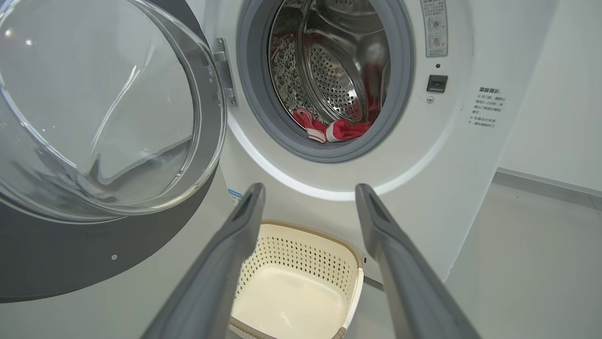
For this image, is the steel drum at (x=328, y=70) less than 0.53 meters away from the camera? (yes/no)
No
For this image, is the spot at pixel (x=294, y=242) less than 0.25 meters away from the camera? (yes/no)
No
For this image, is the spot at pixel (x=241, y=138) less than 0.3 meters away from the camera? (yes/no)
No
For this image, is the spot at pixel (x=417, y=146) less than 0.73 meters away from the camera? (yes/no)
Yes
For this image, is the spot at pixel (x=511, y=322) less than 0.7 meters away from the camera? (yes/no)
Yes
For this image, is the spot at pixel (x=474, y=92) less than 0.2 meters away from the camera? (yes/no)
No
